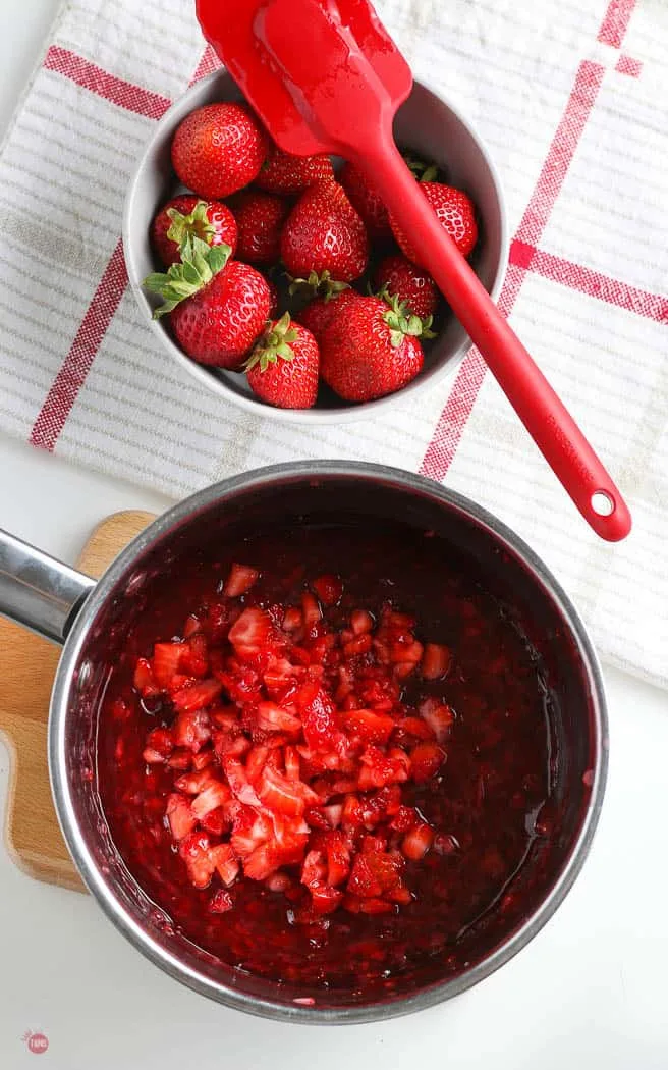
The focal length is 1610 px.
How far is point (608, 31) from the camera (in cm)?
61.4
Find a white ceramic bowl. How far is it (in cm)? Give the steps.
Location: (411, 131)
Edge pixels: (126, 257), (504, 218)
Size in pixels = sqrt((504 - 126)^2 + (257 - 218)^2) = 380 px
True size ≈ 13.3 cm
Distance = focal length * true size / size in pixels = 1610 * 13.3 / 380 = 56.4 cm
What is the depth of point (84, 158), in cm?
60.7
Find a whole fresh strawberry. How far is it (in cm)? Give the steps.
Location: (213, 304)
Edge pixels: (181, 249), (242, 361)
Size in pixels = sqrt((242 - 181)^2 + (361 - 249)^2) = 128 px
True size ≈ 4.4 cm
Distance = focal length * true size / size in pixels = 1610 * 4.4 / 128 = 55.3 cm
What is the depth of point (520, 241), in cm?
61.2
